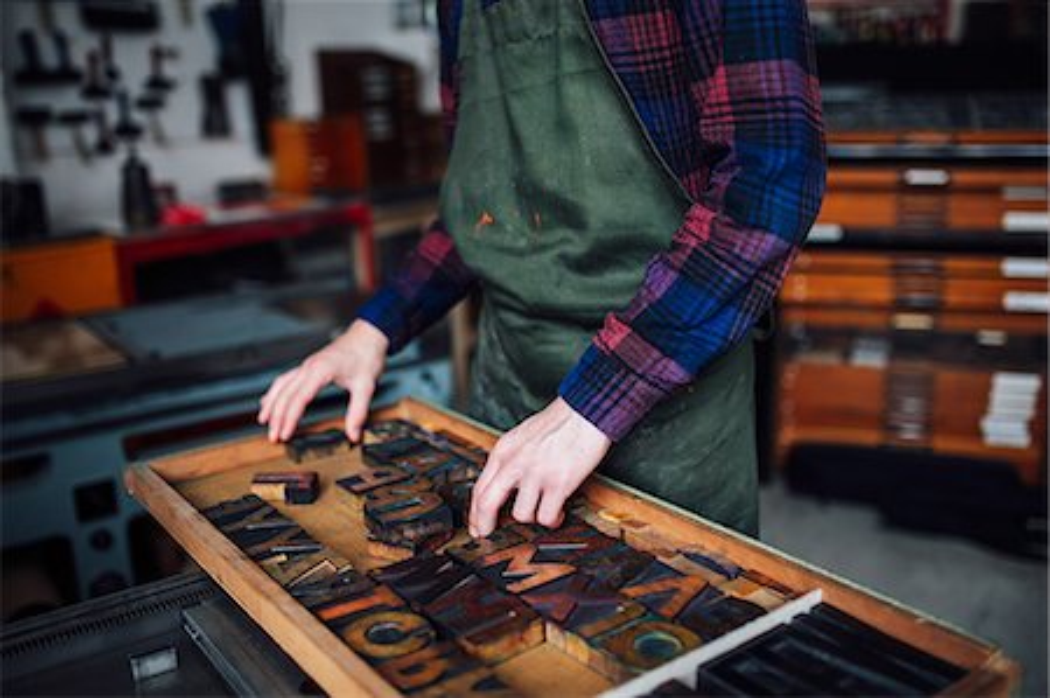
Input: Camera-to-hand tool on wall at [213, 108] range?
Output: about 4.27 m
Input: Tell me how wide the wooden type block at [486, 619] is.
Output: about 0.06 m
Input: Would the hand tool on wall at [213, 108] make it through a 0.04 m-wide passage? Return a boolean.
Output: false
